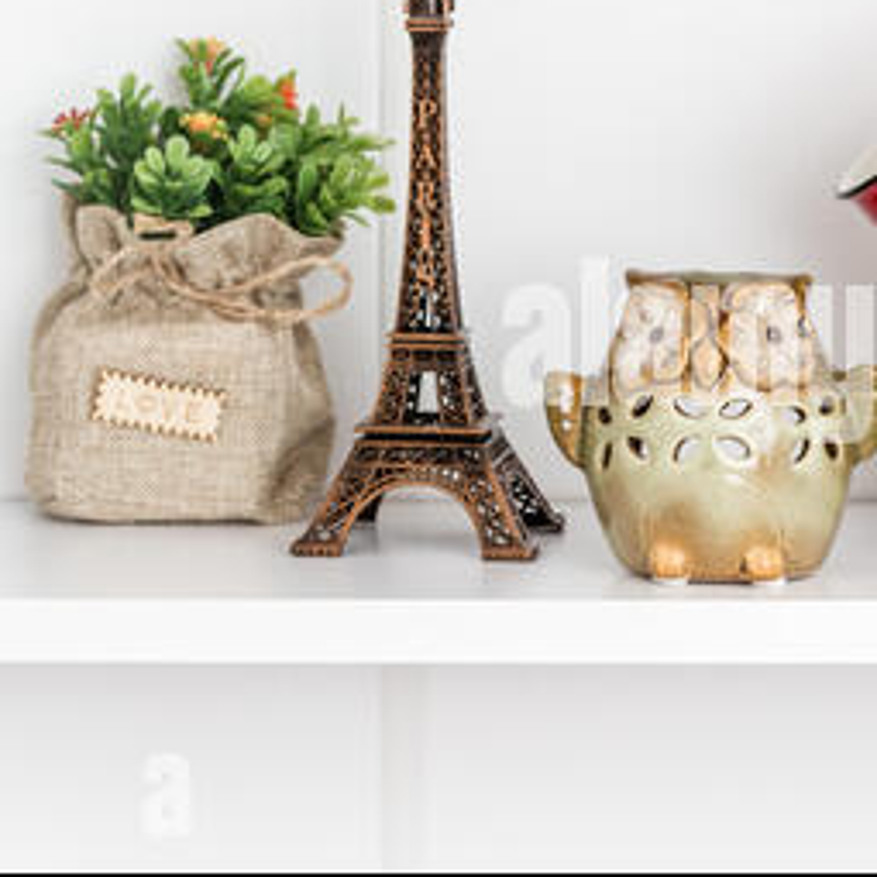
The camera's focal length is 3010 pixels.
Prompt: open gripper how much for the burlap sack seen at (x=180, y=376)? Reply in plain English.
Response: That'd be about 10.0 cm.

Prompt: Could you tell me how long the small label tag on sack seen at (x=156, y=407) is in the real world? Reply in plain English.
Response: It measures roughly 3.8 cm.

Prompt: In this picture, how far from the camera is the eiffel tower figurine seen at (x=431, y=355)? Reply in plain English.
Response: 92.6 cm.

